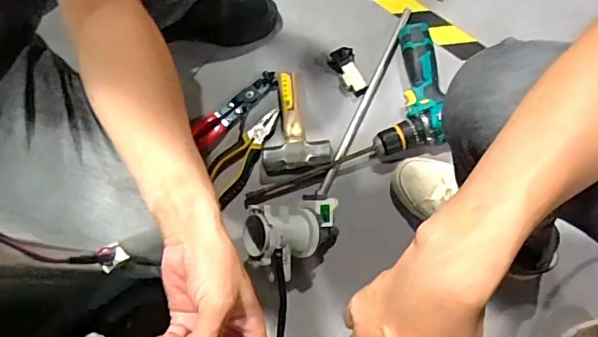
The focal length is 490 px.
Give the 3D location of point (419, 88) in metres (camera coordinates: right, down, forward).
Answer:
(0.198, -0.132, 0.802)

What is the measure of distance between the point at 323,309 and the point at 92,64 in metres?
0.512

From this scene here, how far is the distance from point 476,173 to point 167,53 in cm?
30.7

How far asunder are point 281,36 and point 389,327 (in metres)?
0.642

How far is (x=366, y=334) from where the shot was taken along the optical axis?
0.329m

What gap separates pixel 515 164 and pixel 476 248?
0.059 metres

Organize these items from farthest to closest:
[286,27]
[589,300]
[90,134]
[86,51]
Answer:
[286,27] > [589,300] > [90,134] > [86,51]

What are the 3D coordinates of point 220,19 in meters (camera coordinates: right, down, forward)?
(-0.135, -0.256, 0.839)

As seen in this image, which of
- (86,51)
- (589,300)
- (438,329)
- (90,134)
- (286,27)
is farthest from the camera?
(286,27)

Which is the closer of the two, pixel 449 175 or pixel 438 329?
pixel 438 329

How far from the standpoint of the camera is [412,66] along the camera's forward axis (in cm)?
81.1

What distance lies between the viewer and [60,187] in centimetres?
48.4

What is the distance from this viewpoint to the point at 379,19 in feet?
2.843

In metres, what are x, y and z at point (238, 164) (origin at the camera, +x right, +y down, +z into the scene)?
(-0.100, -0.007, 0.808)

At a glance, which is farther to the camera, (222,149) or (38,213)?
(222,149)

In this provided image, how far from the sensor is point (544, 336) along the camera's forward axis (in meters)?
0.754

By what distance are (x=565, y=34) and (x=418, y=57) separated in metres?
0.404

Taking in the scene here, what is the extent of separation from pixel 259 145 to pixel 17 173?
394 millimetres

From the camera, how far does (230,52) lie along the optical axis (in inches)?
33.71

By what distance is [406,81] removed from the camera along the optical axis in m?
0.850

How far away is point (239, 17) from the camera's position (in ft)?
2.764

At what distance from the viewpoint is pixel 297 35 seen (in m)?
0.859

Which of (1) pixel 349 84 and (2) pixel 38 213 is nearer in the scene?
(2) pixel 38 213
